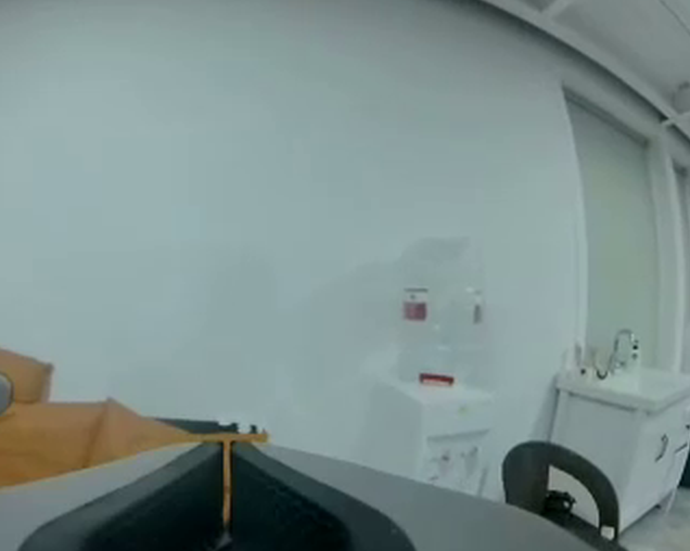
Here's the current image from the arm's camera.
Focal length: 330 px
Which is nearer in depth, the point at column 354, row 224 or the point at column 495, row 235? Reply in plain English.
Answer:
Looks like the point at column 354, row 224.
The point at column 395, row 18 is how far from the camera? Give it in m. Reply in plain English.
Answer:
Looks like 1.4 m.
Say how far the point at column 233, row 224 is from the point at column 454, row 20. Give it in m. Reply in plain English.
Answer:
Just about 1.6 m.
Please compute the straight-line distance between the point at column 222, row 53 and the point at column 354, row 224. Give it in m. Reply in plain English.
Answer:
~0.9 m
Find the depth of the point at column 222, row 53. Give it in m. Reply in plain English.
Answer:
The camera is 1.1 m from the point at column 222, row 53.
Distance of the point at column 181, row 113 from the lens? Give it in m. Reply in plain English.
Answer:
Approximately 1.0 m.
is the point at column 233, row 224 further away than 1.6 m from cam
Return a boolean.
Answer:
False
